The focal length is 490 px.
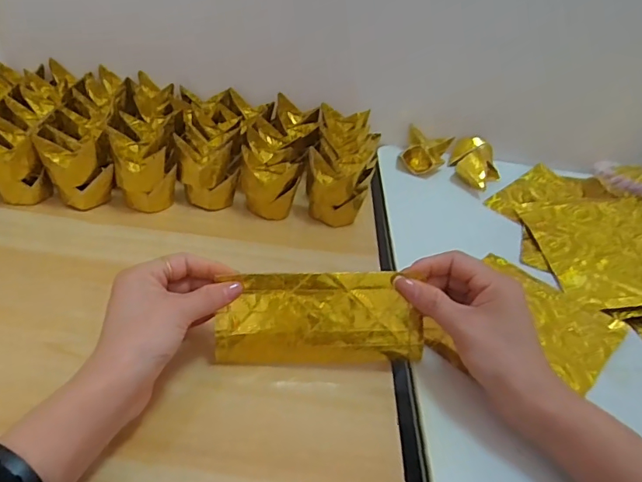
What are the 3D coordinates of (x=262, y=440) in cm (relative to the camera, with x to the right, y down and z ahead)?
(-4.0, 12.9, 31.9)

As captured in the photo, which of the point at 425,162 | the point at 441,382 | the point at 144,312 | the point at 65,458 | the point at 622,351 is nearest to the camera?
the point at 65,458

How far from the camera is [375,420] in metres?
0.342

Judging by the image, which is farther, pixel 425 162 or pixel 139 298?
pixel 425 162

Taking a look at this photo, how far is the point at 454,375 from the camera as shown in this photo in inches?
14.77

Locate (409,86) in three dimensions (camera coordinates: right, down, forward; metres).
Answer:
(0.133, -0.237, 0.755)

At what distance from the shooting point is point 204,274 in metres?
0.336

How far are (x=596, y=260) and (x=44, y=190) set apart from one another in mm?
536

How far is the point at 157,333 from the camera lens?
290 millimetres

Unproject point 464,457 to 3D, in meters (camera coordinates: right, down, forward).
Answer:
(0.090, 0.139, 0.329)

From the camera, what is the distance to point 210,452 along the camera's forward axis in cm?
31.0

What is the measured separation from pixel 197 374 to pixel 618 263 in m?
0.394

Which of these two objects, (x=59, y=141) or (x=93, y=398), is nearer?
(x=93, y=398)

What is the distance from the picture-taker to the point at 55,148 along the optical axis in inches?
17.33

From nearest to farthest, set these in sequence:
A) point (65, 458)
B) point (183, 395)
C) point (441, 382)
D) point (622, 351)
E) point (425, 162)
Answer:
point (65, 458)
point (183, 395)
point (441, 382)
point (622, 351)
point (425, 162)

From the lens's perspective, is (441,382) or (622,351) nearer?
(441,382)

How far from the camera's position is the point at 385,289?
362 mm

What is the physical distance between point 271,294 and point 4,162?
29.5 cm

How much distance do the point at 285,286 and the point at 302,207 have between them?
18.8 centimetres

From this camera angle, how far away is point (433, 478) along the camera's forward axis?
31.4 centimetres

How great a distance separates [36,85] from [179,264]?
361mm

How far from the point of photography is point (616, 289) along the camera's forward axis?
46.3cm

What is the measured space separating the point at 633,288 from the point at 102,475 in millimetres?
453
